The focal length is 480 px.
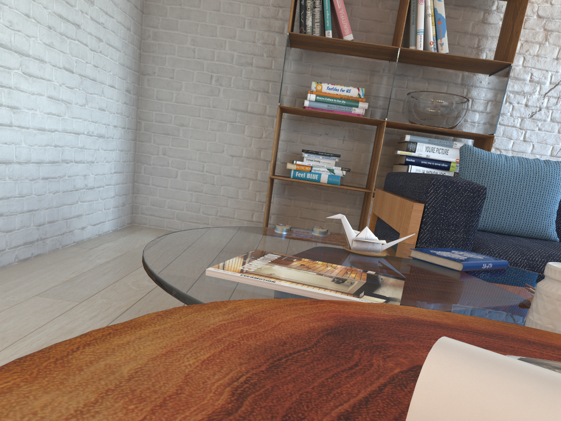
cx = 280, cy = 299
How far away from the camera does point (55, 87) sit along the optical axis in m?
2.27

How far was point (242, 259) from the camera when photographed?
2.97 feet

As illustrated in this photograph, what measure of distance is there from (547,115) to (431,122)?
0.91 metres

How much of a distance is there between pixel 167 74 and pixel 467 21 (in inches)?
79.1

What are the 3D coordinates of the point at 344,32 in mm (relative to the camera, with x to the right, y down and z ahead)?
(381, -1598, 2854)

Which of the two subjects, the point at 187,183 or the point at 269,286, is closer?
the point at 269,286

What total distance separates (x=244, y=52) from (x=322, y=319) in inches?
125

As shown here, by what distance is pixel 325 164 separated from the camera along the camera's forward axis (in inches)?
123

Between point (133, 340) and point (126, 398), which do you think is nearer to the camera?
point (126, 398)

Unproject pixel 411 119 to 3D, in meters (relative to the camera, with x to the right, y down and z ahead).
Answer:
(0.83, -1.14, 3.02)

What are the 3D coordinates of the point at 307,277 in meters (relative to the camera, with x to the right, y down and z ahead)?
(0.05, -0.04, 0.84)

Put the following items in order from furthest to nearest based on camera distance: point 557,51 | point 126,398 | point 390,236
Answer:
point 557,51
point 390,236
point 126,398

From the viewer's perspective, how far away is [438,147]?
2989 millimetres

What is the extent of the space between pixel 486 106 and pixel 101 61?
7.77 feet

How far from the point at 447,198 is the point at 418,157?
1.46 metres

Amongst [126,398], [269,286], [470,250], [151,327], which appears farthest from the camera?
[470,250]

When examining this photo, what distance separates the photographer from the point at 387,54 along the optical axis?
2964 millimetres

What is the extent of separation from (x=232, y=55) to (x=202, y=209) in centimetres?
106

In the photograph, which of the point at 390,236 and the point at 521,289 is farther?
the point at 390,236

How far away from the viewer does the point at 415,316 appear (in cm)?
61

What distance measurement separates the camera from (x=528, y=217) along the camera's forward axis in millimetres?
2245

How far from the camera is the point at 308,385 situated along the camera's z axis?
1.23ft

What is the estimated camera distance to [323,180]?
120 inches
